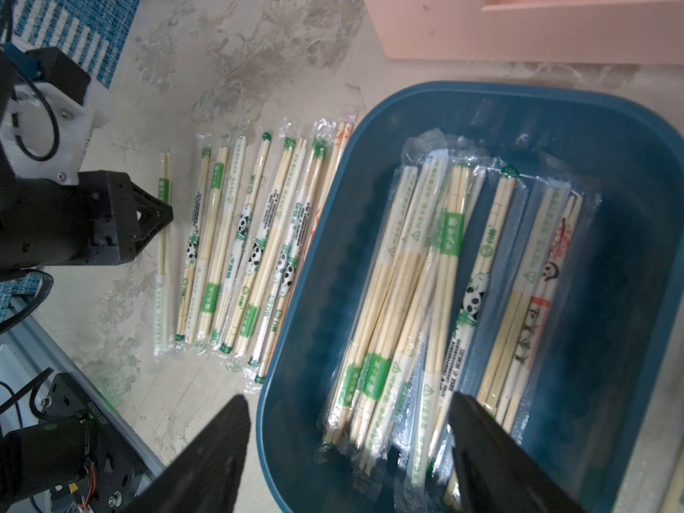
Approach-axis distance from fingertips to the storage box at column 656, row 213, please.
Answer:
Approximately 60 mm.
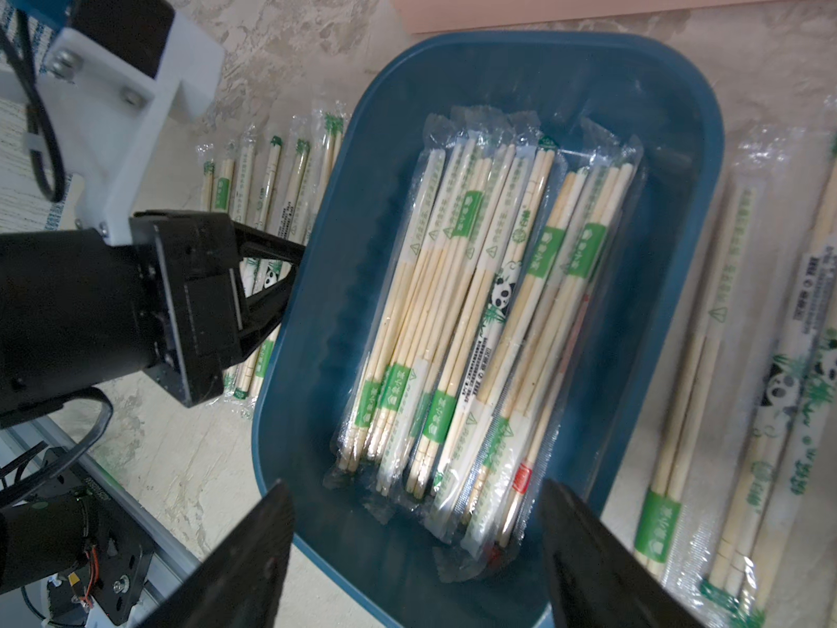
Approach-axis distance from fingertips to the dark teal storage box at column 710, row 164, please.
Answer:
Approximately 69 mm.
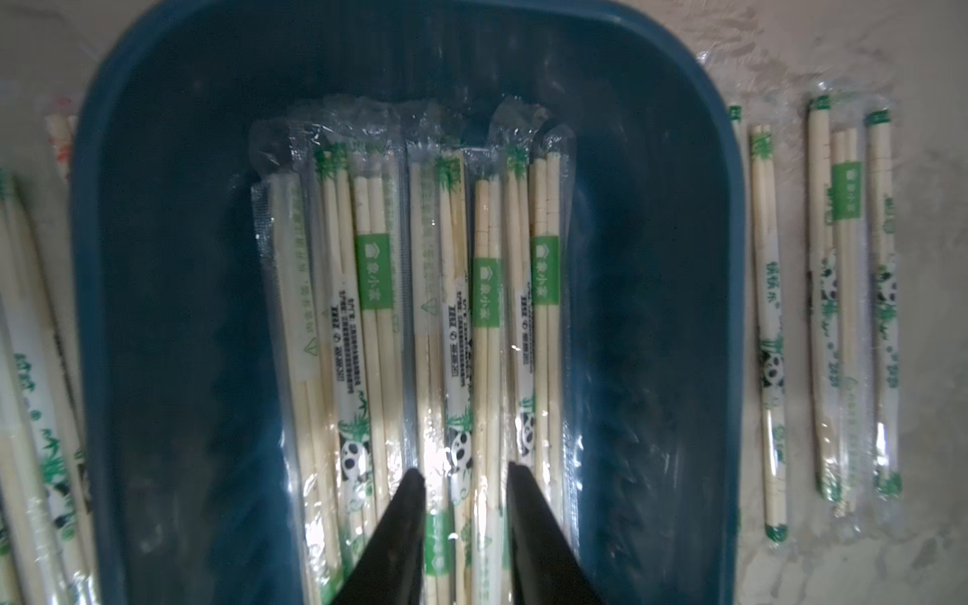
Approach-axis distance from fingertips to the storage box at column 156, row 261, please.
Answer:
Approximately 14 mm.
